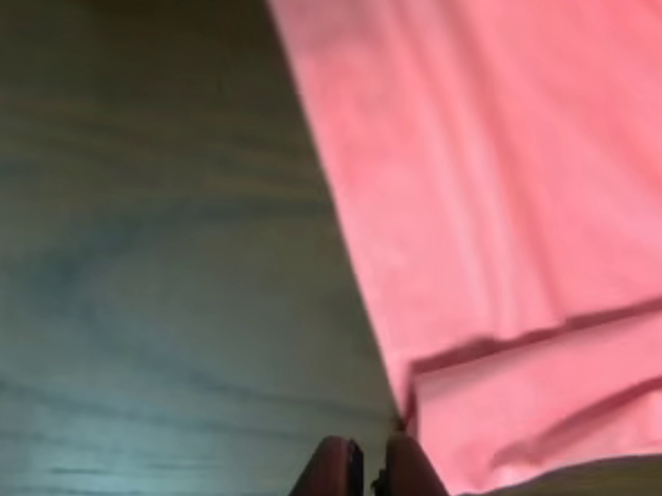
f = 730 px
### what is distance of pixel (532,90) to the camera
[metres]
0.270m

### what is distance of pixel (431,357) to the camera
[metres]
0.279m

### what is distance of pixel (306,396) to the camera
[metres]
0.269m

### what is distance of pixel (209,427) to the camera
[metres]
0.260m

